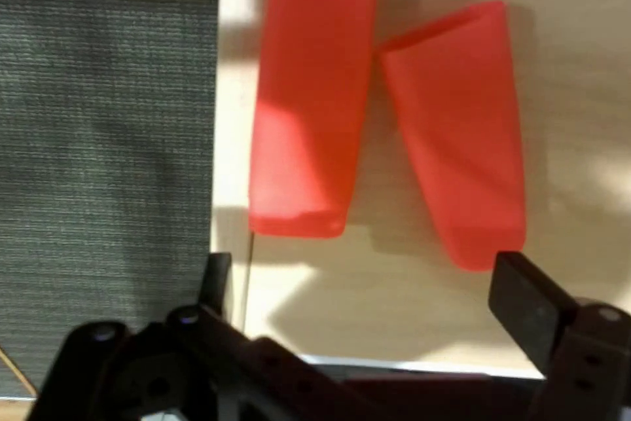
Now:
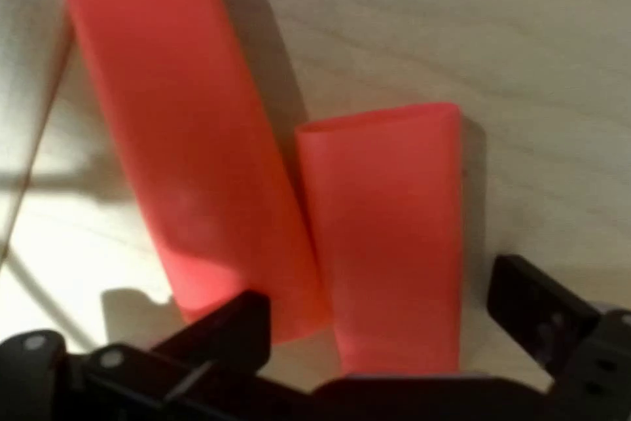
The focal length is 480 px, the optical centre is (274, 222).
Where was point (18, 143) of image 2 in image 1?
[253, 96]
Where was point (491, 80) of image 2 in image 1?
out of view
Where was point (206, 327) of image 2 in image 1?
on the gripper
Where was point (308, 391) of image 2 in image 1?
on the gripper
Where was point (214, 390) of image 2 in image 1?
on the gripper
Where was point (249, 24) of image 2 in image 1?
out of view
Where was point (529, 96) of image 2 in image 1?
out of view
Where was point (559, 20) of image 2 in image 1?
out of view
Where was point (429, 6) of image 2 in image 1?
out of view
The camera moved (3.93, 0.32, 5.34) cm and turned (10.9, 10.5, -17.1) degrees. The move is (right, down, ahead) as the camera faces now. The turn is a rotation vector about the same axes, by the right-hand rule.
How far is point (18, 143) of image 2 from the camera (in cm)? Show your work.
Same point in image 1: (253, 96)
Lens distortion: small
Without the rotation = (253, 96) rotated by (-10.9, -10.5, 17.1) degrees = (191, 174)
Parallax in x = 191 - 18 = 173 px
Pixels from centre = 191 - 274 = -83 px
Depth = (focal length * move right - pixels from centre * move ahead) / parallax = (480 * 3.93 - (-83) * 5.34) / 173 = (1886.4 - (-443.22)) / 173 = 2329.62 / 173 = 13.5 cm
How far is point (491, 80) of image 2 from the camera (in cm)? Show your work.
Same point in image 1: out of view, so can't triangulate
Estimated depth: about 13.3 cm
